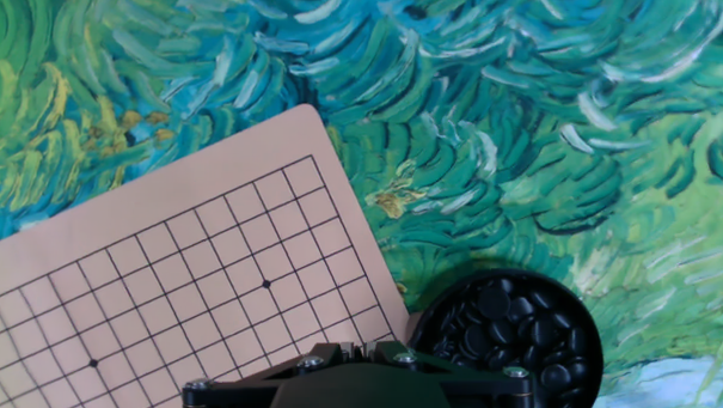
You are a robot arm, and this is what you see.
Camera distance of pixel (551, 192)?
38.6 centimeters
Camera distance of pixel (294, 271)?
38.7 centimeters
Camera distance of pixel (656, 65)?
37.8 centimeters
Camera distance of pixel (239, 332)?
39.0 centimeters
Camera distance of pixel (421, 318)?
34.8 centimeters
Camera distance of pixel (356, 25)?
37.0 centimeters
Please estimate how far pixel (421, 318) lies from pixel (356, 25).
20.1 centimeters
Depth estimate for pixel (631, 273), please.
39.4 centimeters
